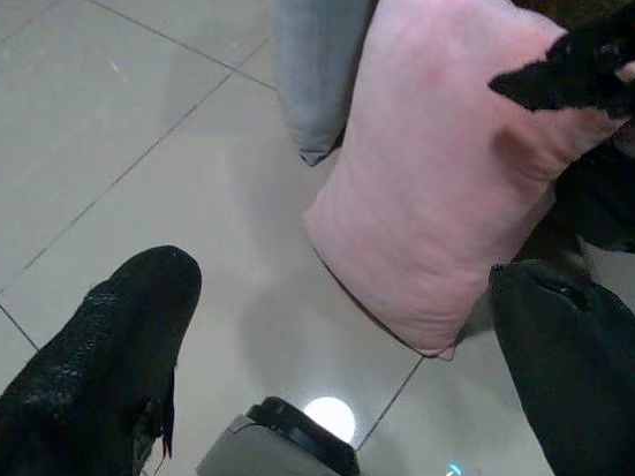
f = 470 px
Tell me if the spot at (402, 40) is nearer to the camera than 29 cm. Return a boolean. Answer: False
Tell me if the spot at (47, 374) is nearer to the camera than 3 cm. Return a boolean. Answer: False
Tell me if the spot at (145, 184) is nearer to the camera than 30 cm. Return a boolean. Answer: False
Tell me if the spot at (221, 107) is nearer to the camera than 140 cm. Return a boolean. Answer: True
